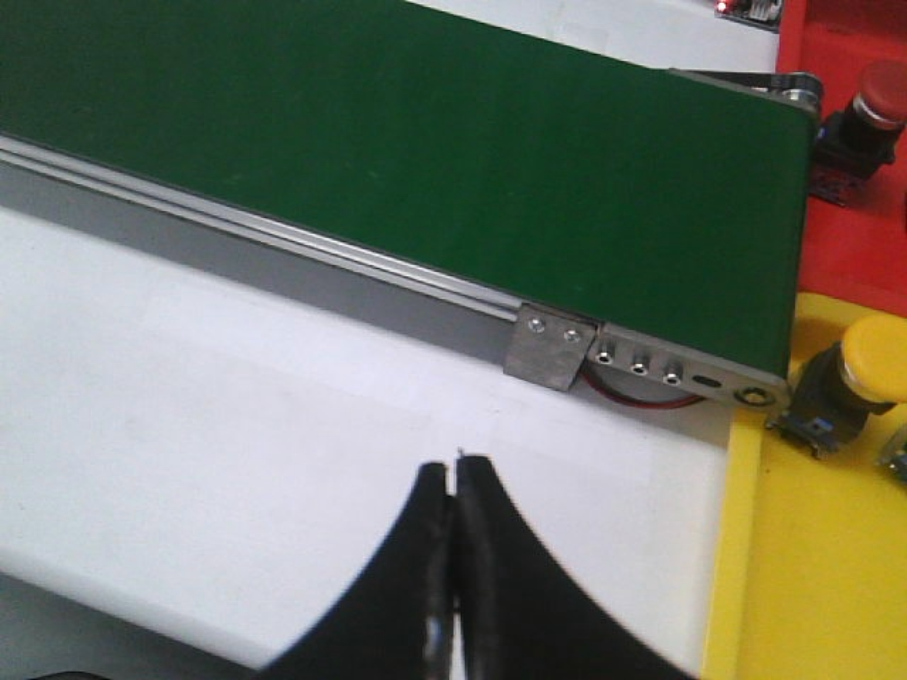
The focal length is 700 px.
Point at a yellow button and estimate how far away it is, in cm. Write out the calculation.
Pixel: (873, 343)
Edges: (874, 315), (874, 400)
Apparent span = 400 - 315 = 85 px
Physical span ≈ 3.5 cm
Depth = focal length · physical span / apparent span = 700 · 3.5 / 85 = 28.8 cm
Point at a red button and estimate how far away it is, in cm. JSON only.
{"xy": [883, 78], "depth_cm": 34.9}
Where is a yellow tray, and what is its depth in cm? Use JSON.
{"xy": [811, 563], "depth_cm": 31.3}
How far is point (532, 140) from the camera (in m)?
0.327
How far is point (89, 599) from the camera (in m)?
0.293
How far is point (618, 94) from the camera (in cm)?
34.3
